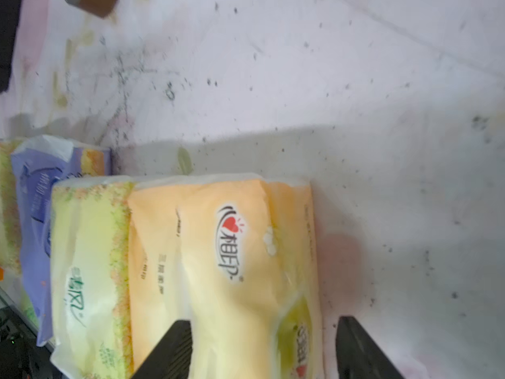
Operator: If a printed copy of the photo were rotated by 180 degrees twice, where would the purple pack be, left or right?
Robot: Left.
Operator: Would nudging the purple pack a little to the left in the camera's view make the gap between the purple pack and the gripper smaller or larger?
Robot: Larger.
